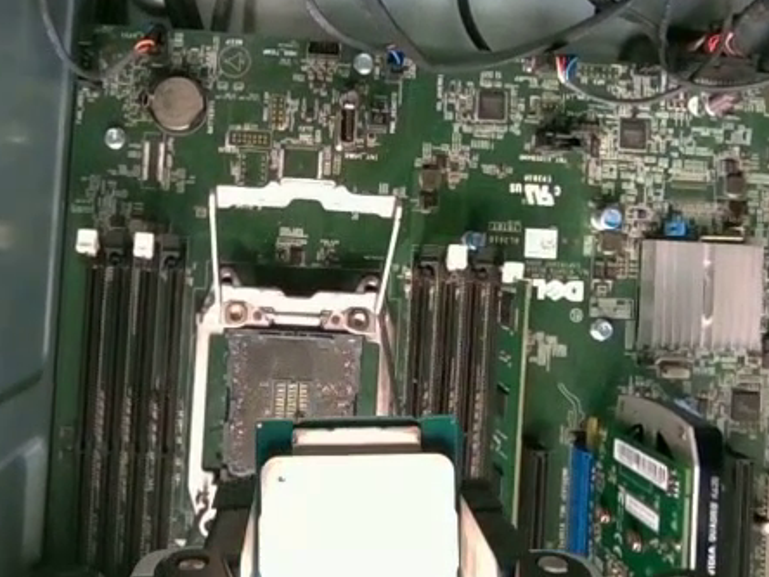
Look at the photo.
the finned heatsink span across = 4.6 cm
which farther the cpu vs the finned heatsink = The finned heatsink
